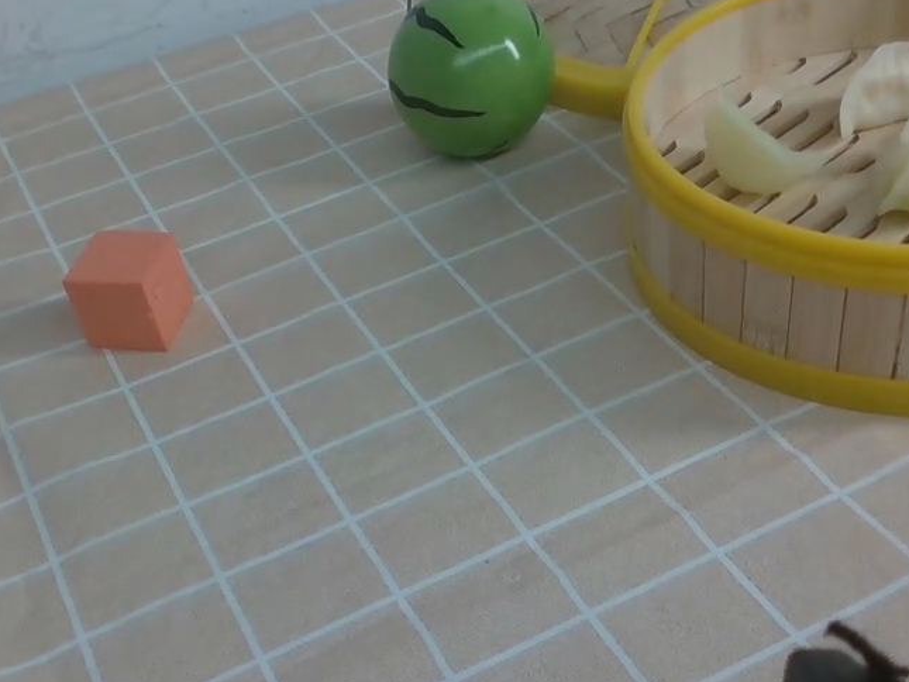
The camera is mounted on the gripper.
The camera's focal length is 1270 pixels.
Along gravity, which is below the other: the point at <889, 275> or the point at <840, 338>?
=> The point at <840, 338>.
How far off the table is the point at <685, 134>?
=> 4.1 cm.
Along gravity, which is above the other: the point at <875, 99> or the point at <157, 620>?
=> The point at <875, 99>.
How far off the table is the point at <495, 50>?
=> 5.7 cm.
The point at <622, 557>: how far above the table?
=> 0.0 cm.
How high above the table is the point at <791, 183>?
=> 3.9 cm.
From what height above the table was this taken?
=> 31.6 cm.
